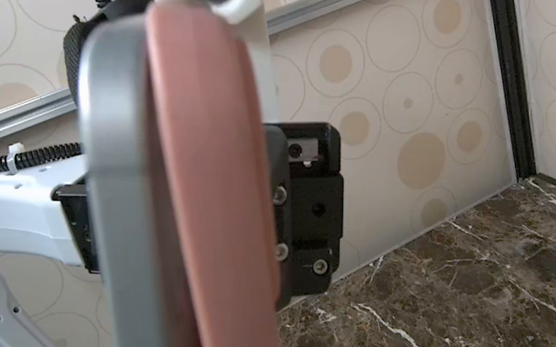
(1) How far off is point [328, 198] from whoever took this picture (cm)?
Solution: approx. 20.2 cm
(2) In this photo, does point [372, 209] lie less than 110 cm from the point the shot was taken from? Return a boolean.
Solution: true
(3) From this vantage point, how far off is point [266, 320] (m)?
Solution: approx. 0.066 m
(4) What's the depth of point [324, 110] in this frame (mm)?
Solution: approx. 799 mm
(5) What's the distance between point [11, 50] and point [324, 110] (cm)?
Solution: approx. 44.6 cm
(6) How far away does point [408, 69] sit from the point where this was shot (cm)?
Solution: approx. 81.7 cm
